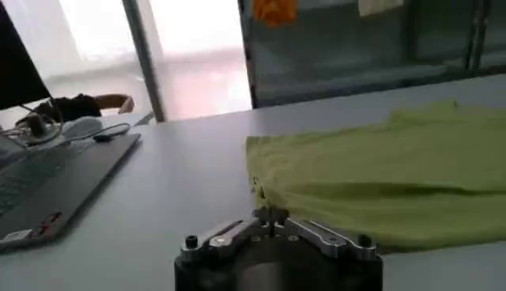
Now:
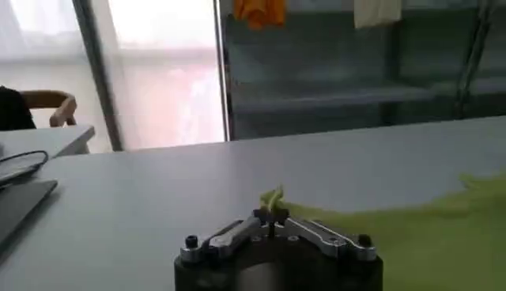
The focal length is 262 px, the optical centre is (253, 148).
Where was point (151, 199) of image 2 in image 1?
[196, 139]
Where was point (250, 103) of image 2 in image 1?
[271, 90]
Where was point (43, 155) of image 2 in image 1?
[126, 126]
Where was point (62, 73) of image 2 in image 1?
[121, 79]
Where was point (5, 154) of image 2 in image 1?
[102, 127]
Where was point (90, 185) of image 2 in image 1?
[159, 136]
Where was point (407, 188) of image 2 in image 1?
[361, 123]
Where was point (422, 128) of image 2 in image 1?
[398, 91]
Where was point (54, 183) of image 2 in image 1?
[139, 134]
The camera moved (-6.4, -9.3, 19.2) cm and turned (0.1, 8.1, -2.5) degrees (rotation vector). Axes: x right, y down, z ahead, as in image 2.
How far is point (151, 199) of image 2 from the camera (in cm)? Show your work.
Match in image 1: (196, 139)
Lens distortion: small
With the camera's turn undone = (196, 139) rotated by (-0.1, -8.1, 2.5) degrees = (156, 136)
Disparity in y = 136 − 199 = -63 px
Pixels from centre = 136 − 148 = -12 px
Depth = (focal length × move down − pixels from centre × move ahead) ÷ disparity = (262 × (-9.3) − (-12) × 19.2) ÷ (-63) = (-2436.6 − (-230.4)) ÷ (-63) = -2206.2 ÷ (-63) = 35.0 cm
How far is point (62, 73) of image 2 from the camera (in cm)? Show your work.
Match in image 1: (121, 79)
Lens distortion: small
With the camera's turn undone = (121, 79) rotated by (-0.1, -8.1, 2.5) degrees = (74, 66)
Disparity in x = 74 − 62 = 12 px
Pixels from centre = 74 − 253 = -179 px
Depth = (focal length × move right − pixels from centre × move ahead) ÷ disparity = (262 × (-6.4) − (-179) × 19.2) ÷ 12 = (-1676.8 − (-3436.8)) ÷ 12 = 1760 ÷ 12 = 146.7 cm
